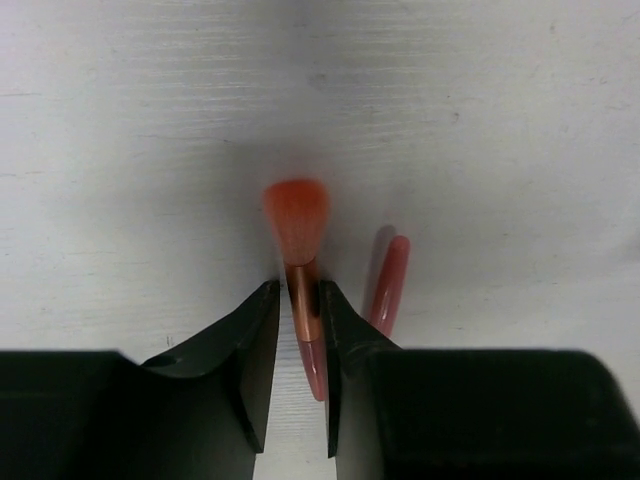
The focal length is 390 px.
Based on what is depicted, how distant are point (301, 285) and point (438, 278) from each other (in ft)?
0.172

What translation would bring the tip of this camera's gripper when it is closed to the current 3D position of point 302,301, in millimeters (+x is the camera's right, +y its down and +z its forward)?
(2, 5, -3)

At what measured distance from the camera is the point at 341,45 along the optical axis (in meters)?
0.098

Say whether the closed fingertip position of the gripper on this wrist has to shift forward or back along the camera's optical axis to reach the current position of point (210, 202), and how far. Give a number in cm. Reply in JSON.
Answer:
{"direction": "back", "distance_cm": 2.5}

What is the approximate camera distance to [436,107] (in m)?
0.109

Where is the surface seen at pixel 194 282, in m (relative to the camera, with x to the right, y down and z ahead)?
(-0.043, 0.014, 0.144)

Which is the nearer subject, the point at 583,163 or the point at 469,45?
the point at 469,45

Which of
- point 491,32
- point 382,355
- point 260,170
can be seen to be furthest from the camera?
point 260,170

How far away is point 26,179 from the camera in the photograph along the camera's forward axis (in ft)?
0.381

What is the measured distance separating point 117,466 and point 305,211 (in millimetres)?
92

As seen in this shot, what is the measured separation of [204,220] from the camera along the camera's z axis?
0.128 m

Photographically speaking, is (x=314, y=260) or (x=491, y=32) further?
(x=314, y=260)

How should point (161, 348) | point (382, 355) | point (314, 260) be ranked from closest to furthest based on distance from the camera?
point (382, 355), point (314, 260), point (161, 348)

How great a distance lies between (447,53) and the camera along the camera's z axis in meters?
0.101

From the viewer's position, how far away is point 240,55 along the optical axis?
0.098 metres

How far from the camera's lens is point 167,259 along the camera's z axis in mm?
137

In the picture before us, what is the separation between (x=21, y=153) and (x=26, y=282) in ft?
0.176

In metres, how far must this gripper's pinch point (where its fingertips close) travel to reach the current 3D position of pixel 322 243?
0.023

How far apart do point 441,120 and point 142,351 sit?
14.7 cm

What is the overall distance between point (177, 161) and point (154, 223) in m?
0.025

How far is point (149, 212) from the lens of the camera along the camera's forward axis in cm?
12.5

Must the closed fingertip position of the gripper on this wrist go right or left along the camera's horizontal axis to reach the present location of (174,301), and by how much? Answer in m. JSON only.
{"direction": "left", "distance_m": 0.047}

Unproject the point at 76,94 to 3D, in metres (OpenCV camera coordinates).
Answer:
(-0.062, -0.039, 0.102)

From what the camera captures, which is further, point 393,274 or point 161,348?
point 161,348

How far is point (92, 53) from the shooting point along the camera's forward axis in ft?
0.316

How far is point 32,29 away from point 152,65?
27 mm

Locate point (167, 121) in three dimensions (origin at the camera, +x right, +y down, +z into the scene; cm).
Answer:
(-4.0, -3.4, 10.8)
